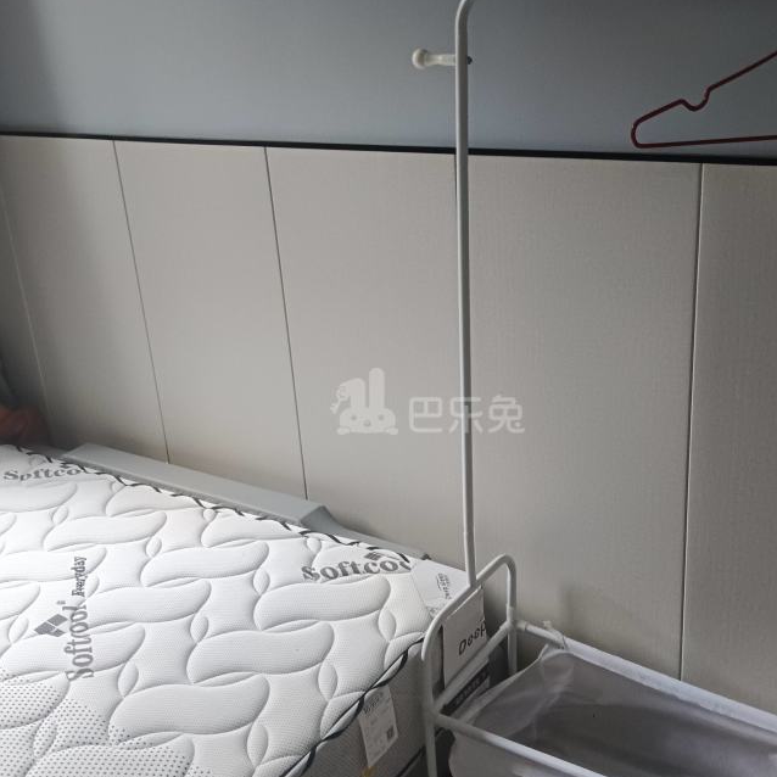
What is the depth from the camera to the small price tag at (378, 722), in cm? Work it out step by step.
Opposite edges: (387, 685), (367, 769)
Actual span across the view ≈ 13.4 cm
Apparent span = sqrt((387 - 367)^2 + (769 - 685)^2) = 86 px
Focal length ≈ 970 px
Distance from the camera = focal length * actual span / apparent span = 970 * 13.4 / 86 = 151.1 cm
